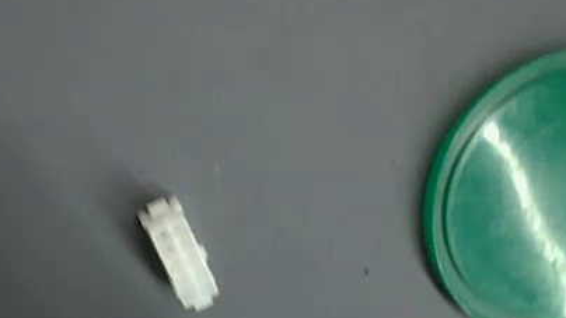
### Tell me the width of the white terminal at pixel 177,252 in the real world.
1.1 cm

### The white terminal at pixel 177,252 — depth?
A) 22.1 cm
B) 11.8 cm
A

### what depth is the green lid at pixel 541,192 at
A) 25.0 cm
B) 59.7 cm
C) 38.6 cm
A

